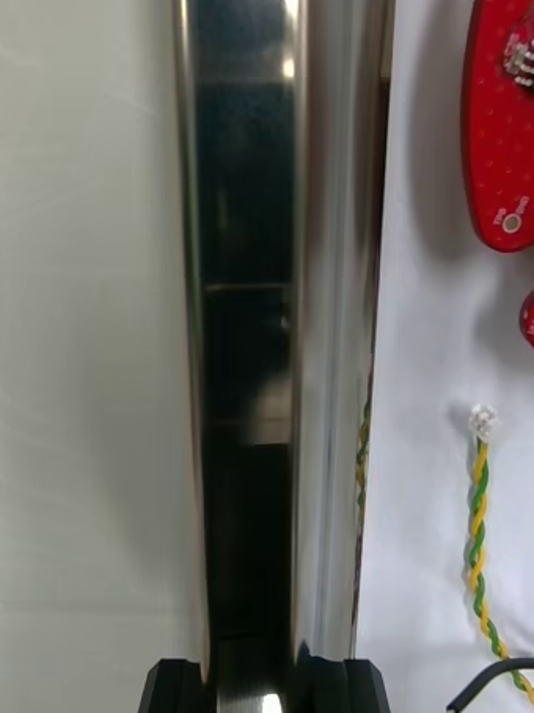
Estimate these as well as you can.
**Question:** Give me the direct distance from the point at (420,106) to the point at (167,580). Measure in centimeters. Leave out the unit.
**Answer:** 8.9

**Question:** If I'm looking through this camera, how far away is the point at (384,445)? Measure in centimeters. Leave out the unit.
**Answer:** 10.3

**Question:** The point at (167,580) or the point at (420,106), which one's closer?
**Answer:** point at (420,106)

